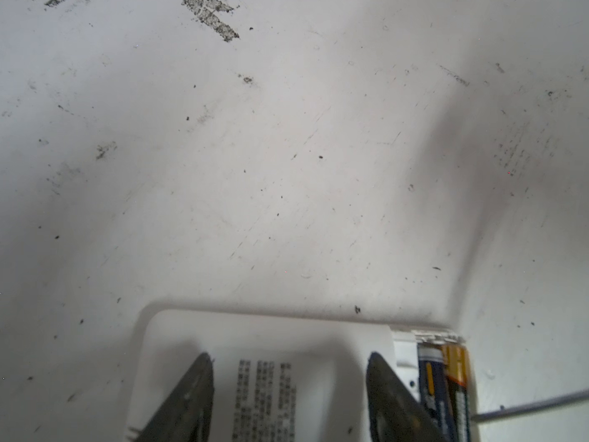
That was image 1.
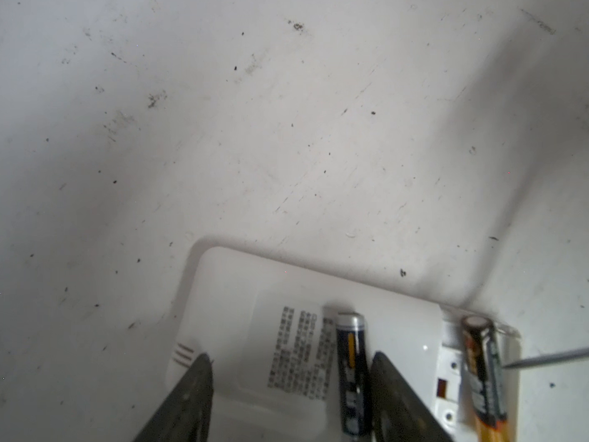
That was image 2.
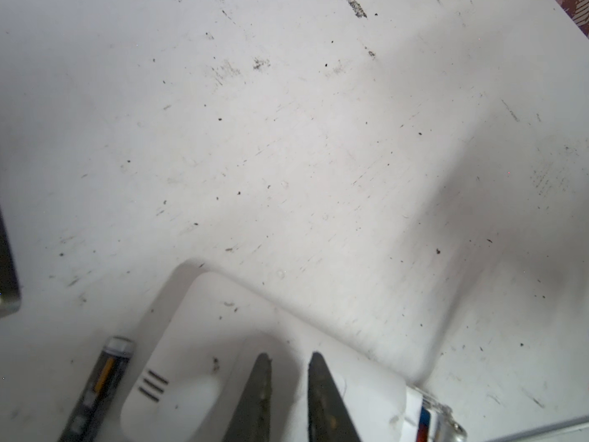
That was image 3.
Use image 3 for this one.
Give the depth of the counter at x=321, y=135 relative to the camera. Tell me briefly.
I'd say 15.5cm.
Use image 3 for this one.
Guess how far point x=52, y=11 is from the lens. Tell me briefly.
It's about 12.3cm away.
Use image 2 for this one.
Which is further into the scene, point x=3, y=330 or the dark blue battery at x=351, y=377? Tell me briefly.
Point x=3, y=330 is further away.
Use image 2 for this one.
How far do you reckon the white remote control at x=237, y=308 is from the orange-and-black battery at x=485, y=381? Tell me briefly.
Around 9.1cm.
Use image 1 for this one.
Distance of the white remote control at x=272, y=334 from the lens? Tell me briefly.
10.6cm.
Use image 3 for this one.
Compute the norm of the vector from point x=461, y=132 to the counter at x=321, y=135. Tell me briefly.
11.3cm or so.
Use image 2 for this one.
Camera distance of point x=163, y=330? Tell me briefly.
It's about 11.9cm away.
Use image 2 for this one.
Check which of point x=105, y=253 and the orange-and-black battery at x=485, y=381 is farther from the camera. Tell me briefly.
Point x=105, y=253 is the more distant one.
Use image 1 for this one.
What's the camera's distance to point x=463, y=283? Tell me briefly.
It's roughly 13.5cm from the lens.
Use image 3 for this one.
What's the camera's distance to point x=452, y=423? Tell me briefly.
12.3cm or so.
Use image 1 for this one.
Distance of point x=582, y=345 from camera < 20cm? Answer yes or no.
yes
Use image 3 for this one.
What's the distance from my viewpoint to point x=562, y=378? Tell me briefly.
Its depth is about 16.9cm.
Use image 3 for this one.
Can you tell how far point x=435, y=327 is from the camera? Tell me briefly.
I'd say 14.8cm.
